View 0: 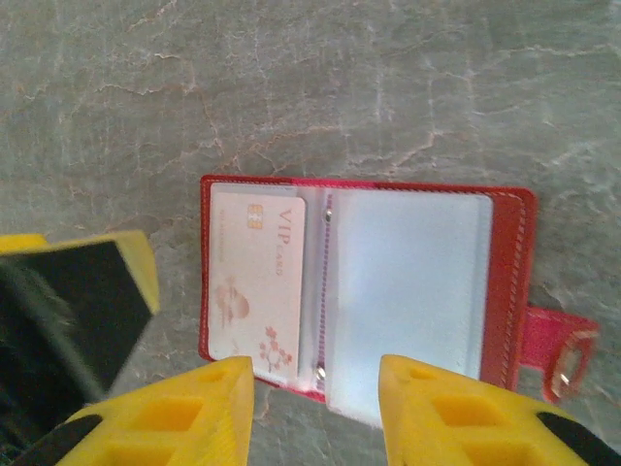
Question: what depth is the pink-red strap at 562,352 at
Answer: 0.13 metres

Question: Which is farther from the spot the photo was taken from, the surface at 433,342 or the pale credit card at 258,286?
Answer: The pale credit card at 258,286

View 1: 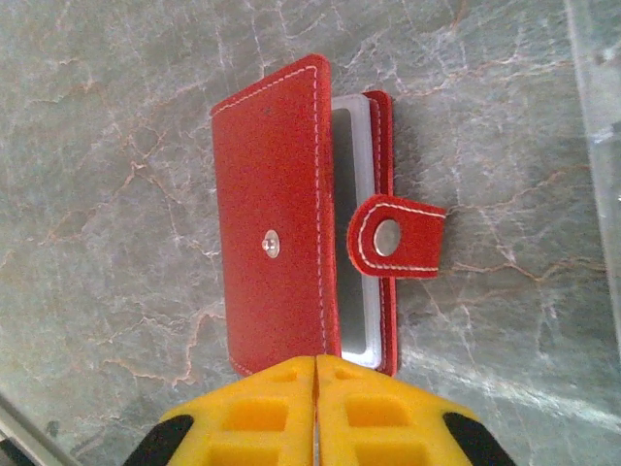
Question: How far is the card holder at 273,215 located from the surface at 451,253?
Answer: 0.06 metres

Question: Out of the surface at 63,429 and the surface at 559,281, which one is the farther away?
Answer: The surface at 63,429

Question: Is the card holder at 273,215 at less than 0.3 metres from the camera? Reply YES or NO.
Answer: YES

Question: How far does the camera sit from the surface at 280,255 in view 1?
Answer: 0.13 metres

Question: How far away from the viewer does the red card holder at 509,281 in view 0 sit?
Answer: 0.13 metres

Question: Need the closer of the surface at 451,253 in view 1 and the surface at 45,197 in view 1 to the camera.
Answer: The surface at 451,253 in view 1

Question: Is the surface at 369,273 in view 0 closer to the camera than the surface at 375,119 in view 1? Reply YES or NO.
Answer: NO

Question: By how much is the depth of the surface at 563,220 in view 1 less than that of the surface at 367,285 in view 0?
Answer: 0.05 metres

